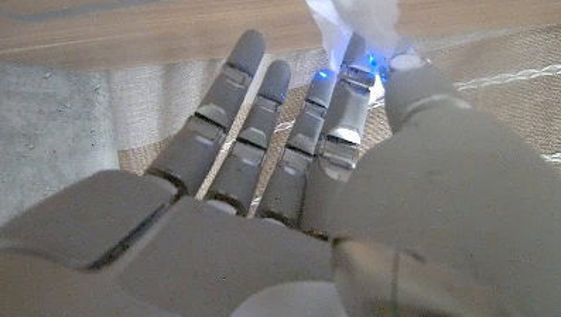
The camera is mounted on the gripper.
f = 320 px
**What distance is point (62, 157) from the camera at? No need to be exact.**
It's roughly 60 cm from the lens.

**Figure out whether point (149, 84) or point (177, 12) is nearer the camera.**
Point (177, 12) is in front.

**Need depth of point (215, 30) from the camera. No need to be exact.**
It's 37 cm away.

